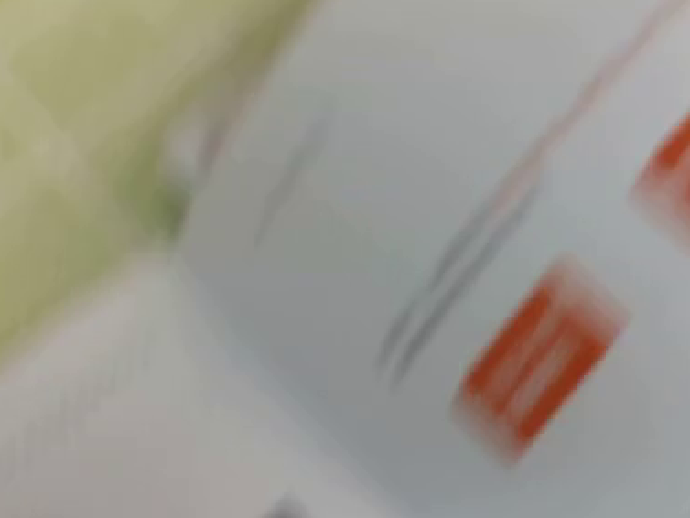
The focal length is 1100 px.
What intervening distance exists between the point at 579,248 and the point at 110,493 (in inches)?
4.95

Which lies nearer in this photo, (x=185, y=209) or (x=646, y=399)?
(x=646, y=399)

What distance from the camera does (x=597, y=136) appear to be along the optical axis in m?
0.24

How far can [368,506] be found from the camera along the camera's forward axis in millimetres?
261

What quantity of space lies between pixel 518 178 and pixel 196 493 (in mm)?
107

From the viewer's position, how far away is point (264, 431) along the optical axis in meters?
0.27

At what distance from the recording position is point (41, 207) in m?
0.31

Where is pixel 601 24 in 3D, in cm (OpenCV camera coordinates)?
(5.5, -5.0, 24.0)

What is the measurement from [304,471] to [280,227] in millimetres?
62

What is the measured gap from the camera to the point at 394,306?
0.859 feet

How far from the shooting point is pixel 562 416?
0.790 ft

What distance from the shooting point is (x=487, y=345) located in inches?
9.82

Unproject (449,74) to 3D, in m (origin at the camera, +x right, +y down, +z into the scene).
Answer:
(0.024, -0.043, 0.258)

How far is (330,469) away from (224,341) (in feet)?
0.15

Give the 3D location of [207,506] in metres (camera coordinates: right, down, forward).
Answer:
(-0.033, 0.059, 0.263)

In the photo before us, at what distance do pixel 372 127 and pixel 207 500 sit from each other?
0.10 meters

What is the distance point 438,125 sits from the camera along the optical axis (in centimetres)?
25.8

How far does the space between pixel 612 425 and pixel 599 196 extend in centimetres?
4.9

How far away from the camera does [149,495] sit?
0.27 m
